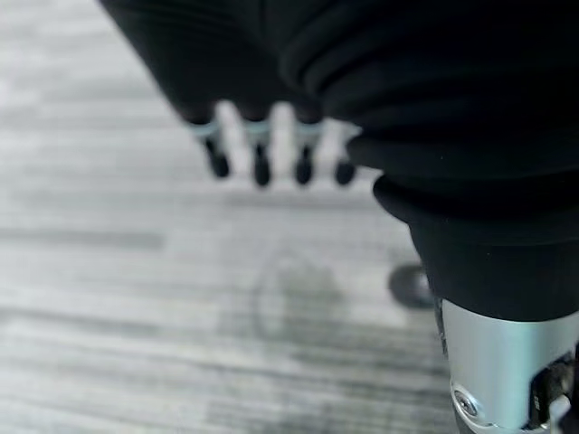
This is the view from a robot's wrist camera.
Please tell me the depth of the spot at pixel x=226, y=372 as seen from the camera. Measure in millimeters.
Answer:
I'd estimate 358 mm.
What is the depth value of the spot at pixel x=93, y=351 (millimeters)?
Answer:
The camera is 386 mm from the spot at pixel x=93, y=351.
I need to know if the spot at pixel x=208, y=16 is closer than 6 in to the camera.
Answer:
Yes
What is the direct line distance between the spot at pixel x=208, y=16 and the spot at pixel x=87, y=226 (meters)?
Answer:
I'd say 0.504 m.
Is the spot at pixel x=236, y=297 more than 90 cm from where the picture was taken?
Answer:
No
